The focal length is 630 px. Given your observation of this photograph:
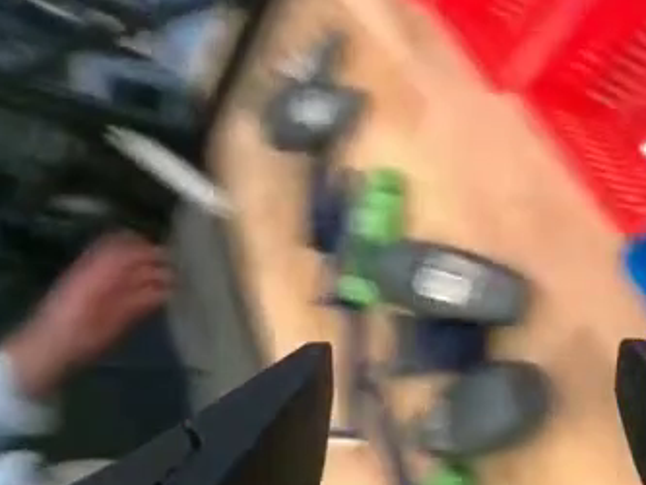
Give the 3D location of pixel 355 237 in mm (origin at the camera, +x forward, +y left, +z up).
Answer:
(453, -25, 3)

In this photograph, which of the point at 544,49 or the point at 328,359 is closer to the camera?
the point at 328,359

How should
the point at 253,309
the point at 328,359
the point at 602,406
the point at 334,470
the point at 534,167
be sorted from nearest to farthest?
the point at 328,359, the point at 602,406, the point at 534,167, the point at 334,470, the point at 253,309

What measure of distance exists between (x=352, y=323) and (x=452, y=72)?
18.7cm

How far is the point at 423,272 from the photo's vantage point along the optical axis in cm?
35.8

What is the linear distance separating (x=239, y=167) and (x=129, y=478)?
627mm

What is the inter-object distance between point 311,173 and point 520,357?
0.920ft

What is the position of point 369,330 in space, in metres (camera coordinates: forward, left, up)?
(0.439, -0.033, -0.061)

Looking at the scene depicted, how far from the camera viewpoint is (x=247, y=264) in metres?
0.624

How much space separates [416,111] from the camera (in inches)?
17.39

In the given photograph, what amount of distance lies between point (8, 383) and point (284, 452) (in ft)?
1.959

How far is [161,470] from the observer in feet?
0.217

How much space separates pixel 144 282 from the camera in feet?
1.987

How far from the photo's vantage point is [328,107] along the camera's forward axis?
0.535 metres

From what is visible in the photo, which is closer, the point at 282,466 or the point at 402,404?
the point at 282,466

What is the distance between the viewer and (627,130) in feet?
0.951

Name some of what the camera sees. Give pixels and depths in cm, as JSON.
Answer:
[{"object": "toiletries", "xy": [441, 282], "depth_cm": 34.8}]

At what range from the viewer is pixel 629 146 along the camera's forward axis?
28.6cm
